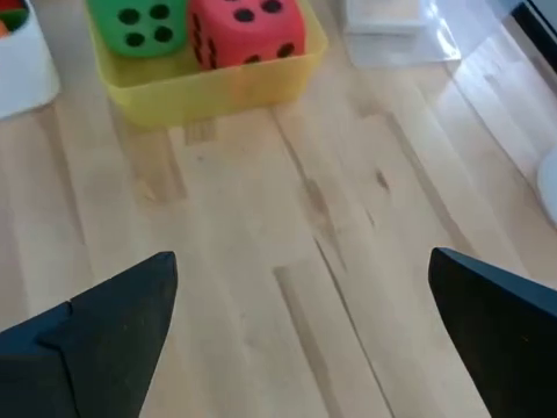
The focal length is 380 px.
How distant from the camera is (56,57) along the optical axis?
35.3cm

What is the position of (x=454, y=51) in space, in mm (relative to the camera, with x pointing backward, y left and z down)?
(-429, -200, -179)

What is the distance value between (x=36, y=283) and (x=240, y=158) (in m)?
0.188

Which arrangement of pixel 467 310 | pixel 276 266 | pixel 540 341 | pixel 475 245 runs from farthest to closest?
1. pixel 475 245
2. pixel 276 266
3. pixel 467 310
4. pixel 540 341

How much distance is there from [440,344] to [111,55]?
0.378m

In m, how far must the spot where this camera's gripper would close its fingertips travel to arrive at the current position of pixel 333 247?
0.216

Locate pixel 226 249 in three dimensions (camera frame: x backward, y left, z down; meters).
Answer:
(-0.308, 0.042, 0.032)

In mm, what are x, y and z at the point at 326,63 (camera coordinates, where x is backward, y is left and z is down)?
(-399, -51, -154)

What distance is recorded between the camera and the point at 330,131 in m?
0.366

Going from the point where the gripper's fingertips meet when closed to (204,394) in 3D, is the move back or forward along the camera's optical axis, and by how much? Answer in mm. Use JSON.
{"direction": "forward", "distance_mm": 157}

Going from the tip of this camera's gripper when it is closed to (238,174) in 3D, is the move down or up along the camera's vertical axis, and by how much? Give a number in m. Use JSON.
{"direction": "up", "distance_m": 0.048}

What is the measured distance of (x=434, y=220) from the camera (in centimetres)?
34.6

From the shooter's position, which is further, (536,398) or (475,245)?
(475,245)

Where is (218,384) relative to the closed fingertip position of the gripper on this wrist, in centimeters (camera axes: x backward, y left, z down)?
(-16.0, 5.3, 10.7)

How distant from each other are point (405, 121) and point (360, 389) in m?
0.255

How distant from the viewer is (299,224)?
325 millimetres

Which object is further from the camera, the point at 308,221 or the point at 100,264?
the point at 308,221

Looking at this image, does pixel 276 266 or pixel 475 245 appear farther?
pixel 475 245

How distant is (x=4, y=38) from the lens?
257 mm

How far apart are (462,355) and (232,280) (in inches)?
8.75

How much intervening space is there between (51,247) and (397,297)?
0.277m

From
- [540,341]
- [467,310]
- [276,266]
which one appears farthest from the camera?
[276,266]

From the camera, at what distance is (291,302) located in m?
0.299

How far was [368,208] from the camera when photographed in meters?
0.341

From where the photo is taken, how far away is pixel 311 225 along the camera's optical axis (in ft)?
1.071

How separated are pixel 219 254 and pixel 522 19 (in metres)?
0.469

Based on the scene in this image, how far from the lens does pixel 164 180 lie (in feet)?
1.056
